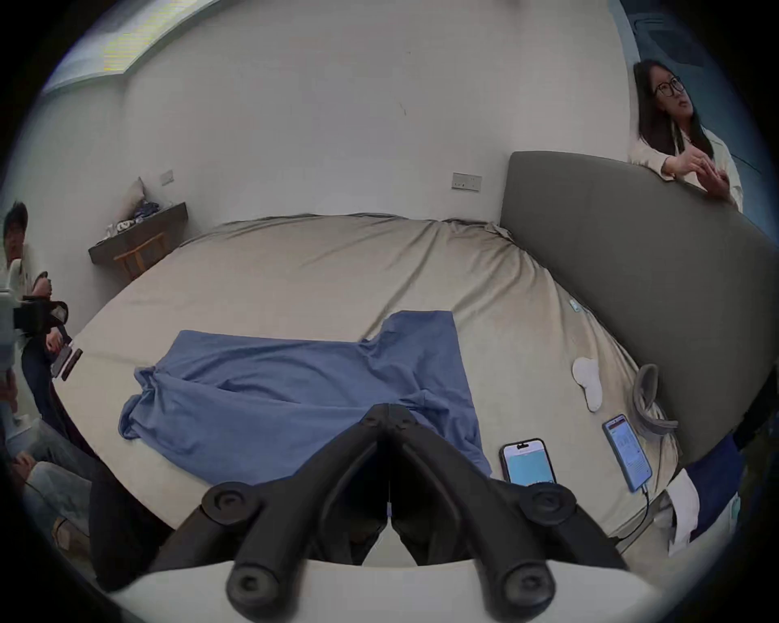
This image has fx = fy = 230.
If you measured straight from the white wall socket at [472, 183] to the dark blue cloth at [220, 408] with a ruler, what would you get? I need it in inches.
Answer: ~59 inches.
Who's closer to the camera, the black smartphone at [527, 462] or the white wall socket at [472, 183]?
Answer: The black smartphone.
